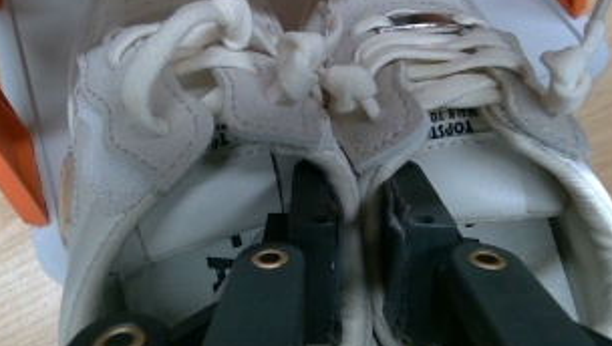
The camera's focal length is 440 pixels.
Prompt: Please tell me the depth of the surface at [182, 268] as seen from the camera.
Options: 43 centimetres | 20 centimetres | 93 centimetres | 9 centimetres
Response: 9 centimetres

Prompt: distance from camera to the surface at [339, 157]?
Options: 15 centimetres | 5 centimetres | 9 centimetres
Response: 9 centimetres

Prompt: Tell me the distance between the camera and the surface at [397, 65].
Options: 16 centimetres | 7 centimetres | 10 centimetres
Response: 10 centimetres

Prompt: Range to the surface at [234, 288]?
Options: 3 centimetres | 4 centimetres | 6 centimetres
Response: 6 centimetres

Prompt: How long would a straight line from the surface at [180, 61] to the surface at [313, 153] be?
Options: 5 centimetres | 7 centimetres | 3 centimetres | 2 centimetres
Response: 3 centimetres

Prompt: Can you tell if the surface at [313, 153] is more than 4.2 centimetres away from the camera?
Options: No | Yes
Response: Yes

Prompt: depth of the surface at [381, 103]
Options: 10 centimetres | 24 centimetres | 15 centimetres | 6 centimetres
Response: 10 centimetres

